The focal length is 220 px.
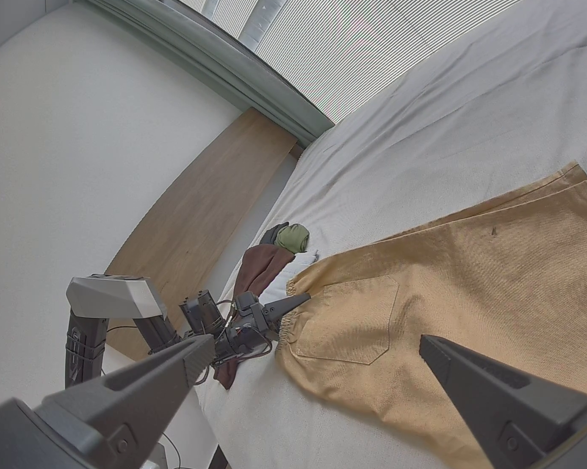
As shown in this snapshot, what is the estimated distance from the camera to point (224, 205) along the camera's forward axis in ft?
3.546

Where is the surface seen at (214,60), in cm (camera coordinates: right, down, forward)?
(-50.5, -103.9, 107.1)

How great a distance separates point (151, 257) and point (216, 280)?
30.1 cm

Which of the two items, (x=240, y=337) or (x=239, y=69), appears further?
(x=239, y=69)

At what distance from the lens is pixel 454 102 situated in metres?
0.358

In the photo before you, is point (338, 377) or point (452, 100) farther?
point (452, 100)

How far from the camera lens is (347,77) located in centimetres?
103.3

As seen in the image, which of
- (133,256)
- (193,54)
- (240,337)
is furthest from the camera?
(193,54)

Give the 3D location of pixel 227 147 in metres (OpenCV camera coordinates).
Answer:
(-0.379, -0.485, 1.167)

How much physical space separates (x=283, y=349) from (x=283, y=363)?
0.022m

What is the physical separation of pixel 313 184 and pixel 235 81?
0.937 m

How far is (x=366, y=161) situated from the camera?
55.2 centimetres

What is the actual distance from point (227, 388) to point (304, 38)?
152.5 centimetres

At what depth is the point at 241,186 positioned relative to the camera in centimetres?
115.1

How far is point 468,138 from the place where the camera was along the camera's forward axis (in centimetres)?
27.8

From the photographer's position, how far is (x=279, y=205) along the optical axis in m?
1.045

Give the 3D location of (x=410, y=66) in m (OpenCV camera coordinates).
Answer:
(0.575, -0.853, 0.836)

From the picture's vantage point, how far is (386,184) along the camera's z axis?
1.363 ft

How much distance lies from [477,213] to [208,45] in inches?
59.82

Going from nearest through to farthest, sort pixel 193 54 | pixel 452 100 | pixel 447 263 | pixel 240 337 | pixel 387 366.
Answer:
1. pixel 387 366
2. pixel 447 263
3. pixel 240 337
4. pixel 452 100
5. pixel 193 54

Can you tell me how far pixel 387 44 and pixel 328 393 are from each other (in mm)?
1337

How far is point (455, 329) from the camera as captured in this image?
16.1 centimetres

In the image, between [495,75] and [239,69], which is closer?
[495,75]
